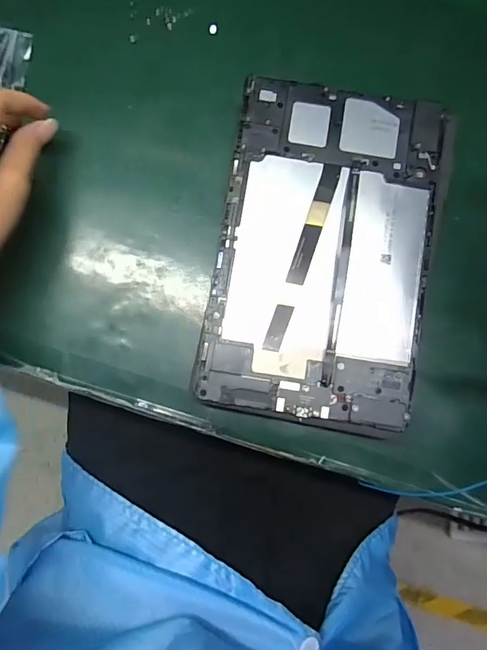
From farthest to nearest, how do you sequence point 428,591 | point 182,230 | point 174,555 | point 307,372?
1. point 428,591
2. point 174,555
3. point 182,230
4. point 307,372

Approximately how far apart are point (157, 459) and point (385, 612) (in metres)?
0.269

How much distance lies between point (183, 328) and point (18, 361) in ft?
0.406

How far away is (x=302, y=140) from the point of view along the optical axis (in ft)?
1.100

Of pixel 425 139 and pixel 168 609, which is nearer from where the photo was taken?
pixel 425 139

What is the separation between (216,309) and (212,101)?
174 mm

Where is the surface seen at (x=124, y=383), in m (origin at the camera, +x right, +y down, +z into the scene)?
(-0.089, 0.044, 0.340)

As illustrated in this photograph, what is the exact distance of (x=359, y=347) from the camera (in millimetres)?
321

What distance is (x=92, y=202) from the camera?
34.6 centimetres

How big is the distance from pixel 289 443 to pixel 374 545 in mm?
236

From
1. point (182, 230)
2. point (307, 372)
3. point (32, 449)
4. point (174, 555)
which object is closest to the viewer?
point (307, 372)

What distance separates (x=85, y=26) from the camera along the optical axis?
0.363 meters

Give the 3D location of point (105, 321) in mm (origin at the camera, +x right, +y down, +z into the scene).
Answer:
(-104, -3, 342)

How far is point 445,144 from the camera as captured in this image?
1.107 ft

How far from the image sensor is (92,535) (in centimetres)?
45.3

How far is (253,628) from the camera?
361 millimetres

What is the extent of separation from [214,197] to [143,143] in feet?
0.233

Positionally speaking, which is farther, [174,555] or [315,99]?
[174,555]

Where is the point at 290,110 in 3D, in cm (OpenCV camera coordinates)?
(3.5, -16.0, 33.8)

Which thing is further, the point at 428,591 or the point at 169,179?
the point at 428,591

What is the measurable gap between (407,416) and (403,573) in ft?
3.011

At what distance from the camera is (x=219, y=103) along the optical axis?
1.196ft

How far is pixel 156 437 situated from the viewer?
49.0 cm
